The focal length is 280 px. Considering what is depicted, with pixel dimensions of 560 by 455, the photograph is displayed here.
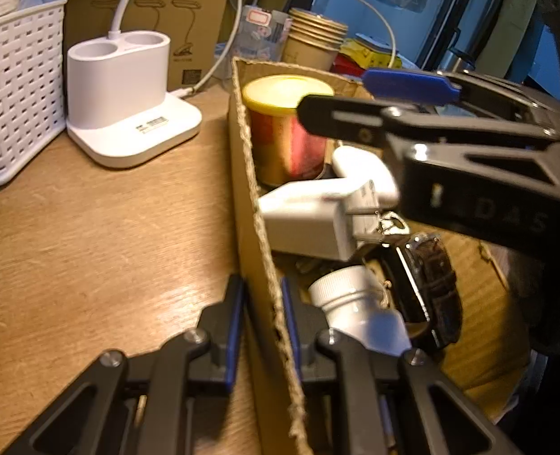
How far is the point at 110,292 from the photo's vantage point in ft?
0.39

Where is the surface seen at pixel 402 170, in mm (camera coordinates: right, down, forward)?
(32, -14, 64)

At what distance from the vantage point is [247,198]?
0.366 feet

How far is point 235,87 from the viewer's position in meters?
0.15

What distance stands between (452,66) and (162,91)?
26.17 inches

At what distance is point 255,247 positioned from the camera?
100mm

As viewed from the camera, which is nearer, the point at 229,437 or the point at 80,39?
the point at 229,437

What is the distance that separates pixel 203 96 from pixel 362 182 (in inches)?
8.36

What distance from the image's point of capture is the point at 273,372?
79 millimetres

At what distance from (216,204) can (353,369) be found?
137 millimetres

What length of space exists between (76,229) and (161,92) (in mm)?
143

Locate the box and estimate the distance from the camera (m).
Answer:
[256,213], 0.098 m

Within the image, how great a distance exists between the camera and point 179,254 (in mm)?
145

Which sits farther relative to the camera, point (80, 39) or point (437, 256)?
point (80, 39)

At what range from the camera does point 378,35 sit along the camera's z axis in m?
1.88

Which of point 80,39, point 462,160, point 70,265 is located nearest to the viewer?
point 462,160

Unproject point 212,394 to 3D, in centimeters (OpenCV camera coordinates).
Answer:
(-1.9, 4.9, 6.9)

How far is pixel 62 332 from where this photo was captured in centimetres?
9.4
